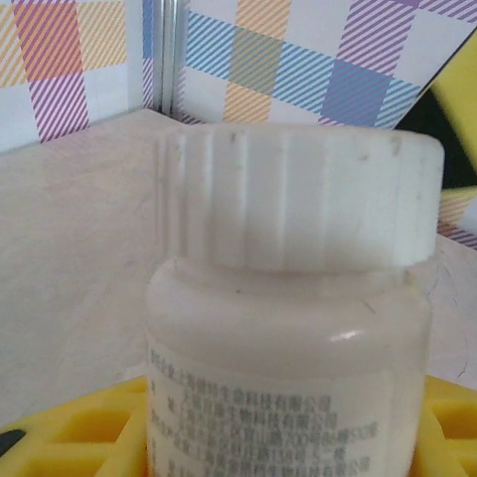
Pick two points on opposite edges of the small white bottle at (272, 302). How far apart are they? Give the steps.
True size ≈ 4.2 cm
Edge pixels: (148, 294), (430, 314)
Apparent size = √((430 - 148)² + (314 - 294)²) = 283 px
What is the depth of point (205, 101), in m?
0.715
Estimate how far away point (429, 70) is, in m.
0.527
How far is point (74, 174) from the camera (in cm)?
49.5
